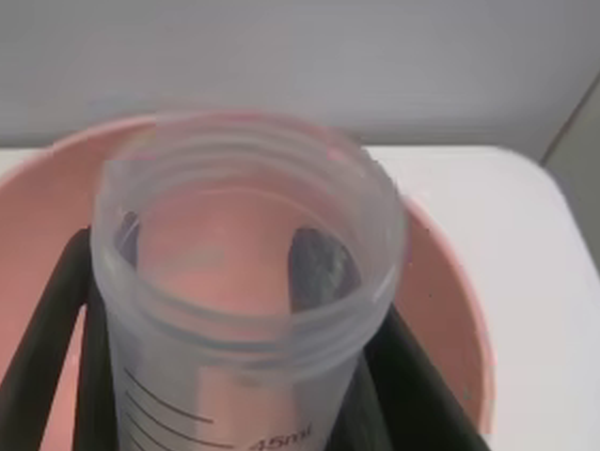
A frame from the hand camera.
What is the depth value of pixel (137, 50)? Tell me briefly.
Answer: 271 mm.
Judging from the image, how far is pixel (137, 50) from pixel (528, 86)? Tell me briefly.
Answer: Best guess: 167 mm.
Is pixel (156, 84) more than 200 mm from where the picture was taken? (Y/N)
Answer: Y
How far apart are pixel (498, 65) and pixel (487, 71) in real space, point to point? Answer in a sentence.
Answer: They're about 5 mm apart.
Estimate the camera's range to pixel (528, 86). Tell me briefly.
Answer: Somewhere near 325 mm.
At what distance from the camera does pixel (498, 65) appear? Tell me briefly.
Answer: Looks like 313 mm.
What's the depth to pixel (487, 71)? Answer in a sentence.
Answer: It's roughly 314 mm from the lens.
